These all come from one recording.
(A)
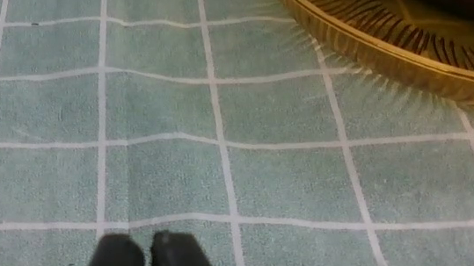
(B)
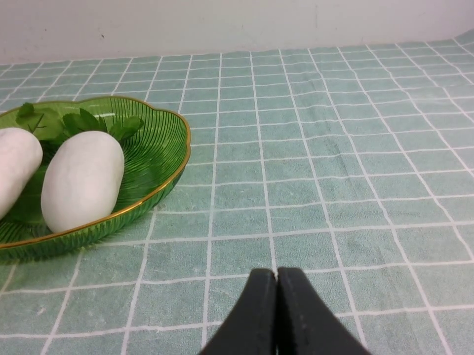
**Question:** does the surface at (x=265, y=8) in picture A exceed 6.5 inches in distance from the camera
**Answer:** yep

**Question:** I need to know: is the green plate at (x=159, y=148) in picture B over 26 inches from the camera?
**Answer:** nope

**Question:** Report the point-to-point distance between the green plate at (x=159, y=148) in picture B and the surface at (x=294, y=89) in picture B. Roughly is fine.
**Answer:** 9 inches

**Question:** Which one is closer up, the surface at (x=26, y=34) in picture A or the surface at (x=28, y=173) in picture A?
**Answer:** the surface at (x=28, y=173) in picture A

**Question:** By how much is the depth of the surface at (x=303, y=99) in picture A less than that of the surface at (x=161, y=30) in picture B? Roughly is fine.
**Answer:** 16 inches

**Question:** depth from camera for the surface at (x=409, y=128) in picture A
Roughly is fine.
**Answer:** 13 inches

